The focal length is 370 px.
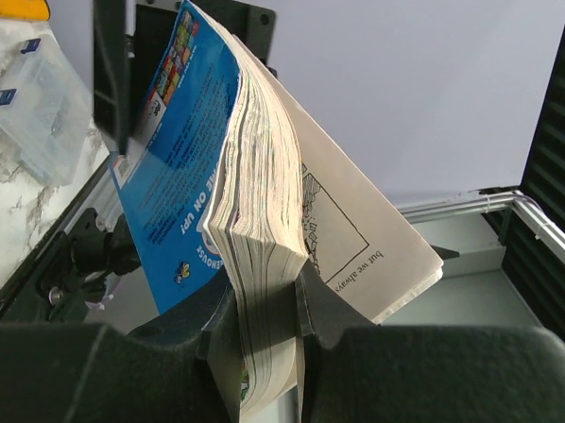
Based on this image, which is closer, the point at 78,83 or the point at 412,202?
the point at 78,83

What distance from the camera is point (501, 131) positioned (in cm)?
83.2

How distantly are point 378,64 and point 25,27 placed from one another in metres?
0.613

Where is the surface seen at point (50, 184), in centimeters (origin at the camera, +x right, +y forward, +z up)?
(-36.1, 57.5, 4.2)

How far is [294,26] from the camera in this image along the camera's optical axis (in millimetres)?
682

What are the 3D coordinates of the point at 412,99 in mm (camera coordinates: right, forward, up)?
(274, 775, 236)

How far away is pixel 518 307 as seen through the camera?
2737 millimetres

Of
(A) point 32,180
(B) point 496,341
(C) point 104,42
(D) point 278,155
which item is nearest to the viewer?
(B) point 496,341

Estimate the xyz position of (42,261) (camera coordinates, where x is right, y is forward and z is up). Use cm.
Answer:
(-34.4, 53.2, -7.1)

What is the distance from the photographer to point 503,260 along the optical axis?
2975mm

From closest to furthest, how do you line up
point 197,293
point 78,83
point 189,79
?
point 197,293, point 189,79, point 78,83

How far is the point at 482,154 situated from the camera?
864mm

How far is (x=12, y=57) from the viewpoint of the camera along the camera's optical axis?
545mm

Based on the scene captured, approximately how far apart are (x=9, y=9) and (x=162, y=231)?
57.0 centimetres

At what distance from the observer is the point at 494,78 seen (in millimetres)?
759

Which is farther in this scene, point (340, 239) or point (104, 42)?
point (104, 42)

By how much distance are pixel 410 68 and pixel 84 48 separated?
632mm

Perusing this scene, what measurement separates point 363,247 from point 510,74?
31.17 inches

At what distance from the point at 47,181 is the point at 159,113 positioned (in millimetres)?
448

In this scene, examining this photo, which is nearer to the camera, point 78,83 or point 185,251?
point 185,251

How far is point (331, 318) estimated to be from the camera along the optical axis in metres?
0.080

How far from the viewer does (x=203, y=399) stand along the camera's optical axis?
5.8 cm

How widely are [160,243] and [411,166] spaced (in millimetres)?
784
